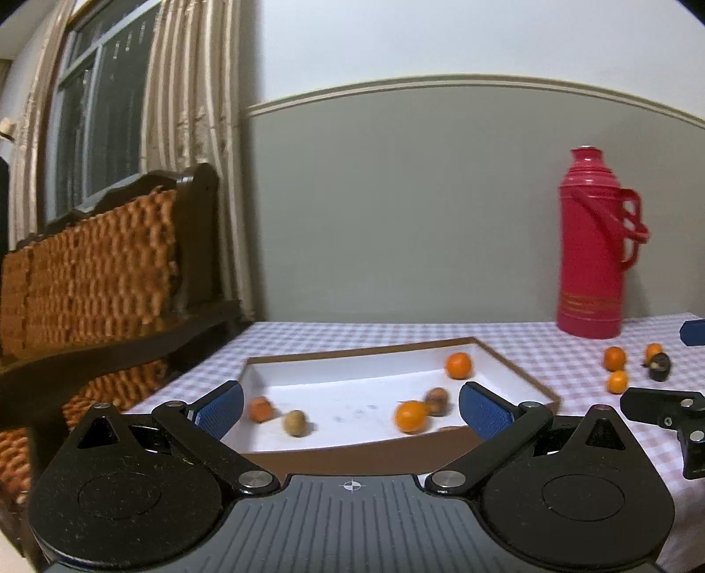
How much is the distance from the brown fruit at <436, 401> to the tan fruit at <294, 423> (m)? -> Around 0.15 metres.
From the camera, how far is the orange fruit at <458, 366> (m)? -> I'd estimate 0.42 metres.
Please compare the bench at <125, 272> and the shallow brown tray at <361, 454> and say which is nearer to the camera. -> The shallow brown tray is the nearer one.
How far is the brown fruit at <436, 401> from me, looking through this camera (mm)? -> 341 millimetres from the camera.
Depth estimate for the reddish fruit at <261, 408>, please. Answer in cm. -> Roughly 35 centimetres from the viewpoint.
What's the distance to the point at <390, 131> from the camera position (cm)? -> About 66 centimetres.
